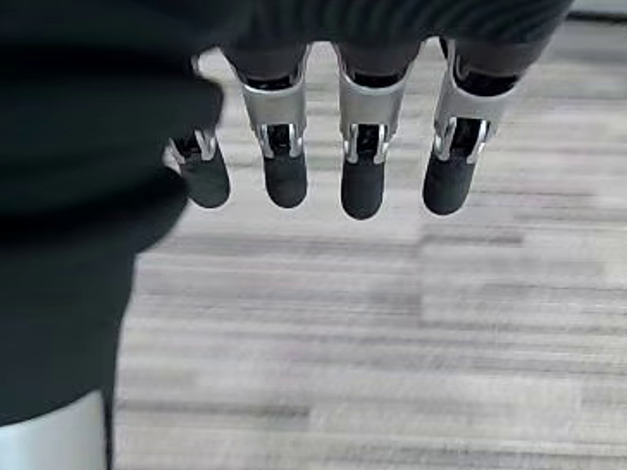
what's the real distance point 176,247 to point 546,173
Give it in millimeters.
It's about 472mm.
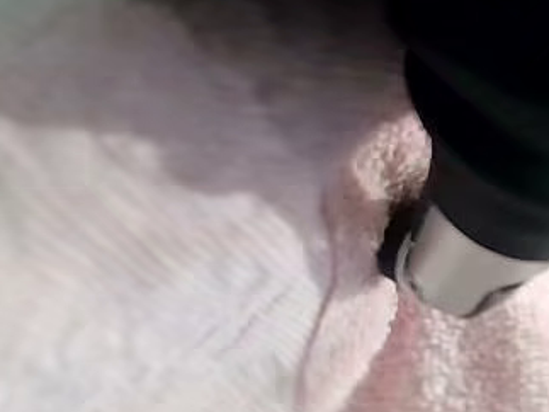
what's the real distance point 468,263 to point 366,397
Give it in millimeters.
It's about 51mm.
